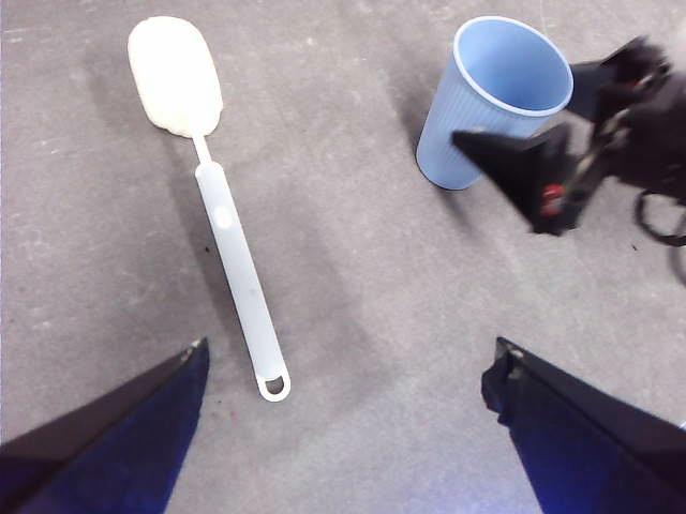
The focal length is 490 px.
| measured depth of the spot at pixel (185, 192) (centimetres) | 34.5 |
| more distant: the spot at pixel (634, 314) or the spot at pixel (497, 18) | spot at pixel (634, 314) |
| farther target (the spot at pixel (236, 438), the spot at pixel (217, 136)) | spot at pixel (217, 136) |
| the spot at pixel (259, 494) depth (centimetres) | 27.6 |
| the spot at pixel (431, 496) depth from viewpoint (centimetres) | 29.5 |
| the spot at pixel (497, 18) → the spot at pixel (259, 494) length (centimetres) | 33.6 |
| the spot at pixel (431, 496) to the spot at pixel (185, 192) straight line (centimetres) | 25.7 |
